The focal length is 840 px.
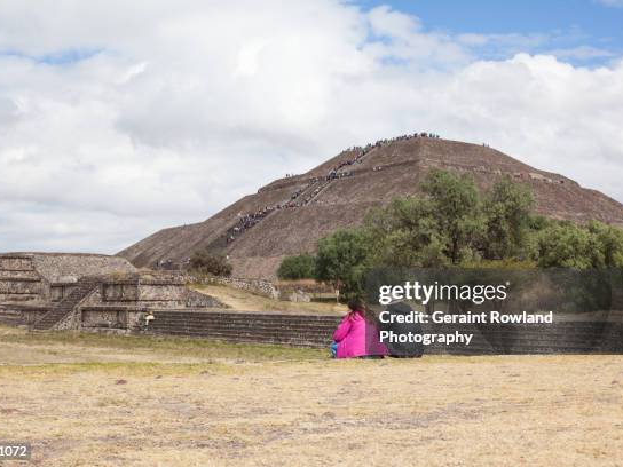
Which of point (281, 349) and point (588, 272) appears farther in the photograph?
point (281, 349)

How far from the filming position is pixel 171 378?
13445mm

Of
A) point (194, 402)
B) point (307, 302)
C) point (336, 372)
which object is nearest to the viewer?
point (194, 402)

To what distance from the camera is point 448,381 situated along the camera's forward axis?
13.0 meters

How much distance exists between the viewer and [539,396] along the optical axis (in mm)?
10986

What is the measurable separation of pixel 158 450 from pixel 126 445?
0.37 m

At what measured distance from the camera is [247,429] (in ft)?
28.0

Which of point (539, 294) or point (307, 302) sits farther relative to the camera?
point (307, 302)

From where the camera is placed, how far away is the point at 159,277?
36.4 meters

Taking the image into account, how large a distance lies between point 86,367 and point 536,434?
363 inches

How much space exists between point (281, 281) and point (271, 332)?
48504 millimetres

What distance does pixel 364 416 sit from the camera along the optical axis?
31.0 feet

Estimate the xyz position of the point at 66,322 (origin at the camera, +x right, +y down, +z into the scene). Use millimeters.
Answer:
(-10546, 3829, 36074)

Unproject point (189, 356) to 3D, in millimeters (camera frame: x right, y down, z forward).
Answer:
(-3223, 3254, 22138)

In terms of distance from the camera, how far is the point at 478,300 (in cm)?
1951

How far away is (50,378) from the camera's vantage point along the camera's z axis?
13.2 metres

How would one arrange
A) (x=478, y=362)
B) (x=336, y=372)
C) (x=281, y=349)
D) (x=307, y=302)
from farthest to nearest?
(x=307, y=302) → (x=281, y=349) → (x=478, y=362) → (x=336, y=372)

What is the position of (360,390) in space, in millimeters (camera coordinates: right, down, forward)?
(687, 2223, 11852)

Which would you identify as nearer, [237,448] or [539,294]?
[237,448]

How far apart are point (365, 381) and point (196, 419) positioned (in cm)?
432

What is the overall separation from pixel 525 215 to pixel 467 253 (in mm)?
5179

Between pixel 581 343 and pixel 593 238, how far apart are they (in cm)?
2902

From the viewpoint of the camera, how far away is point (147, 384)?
12544 mm
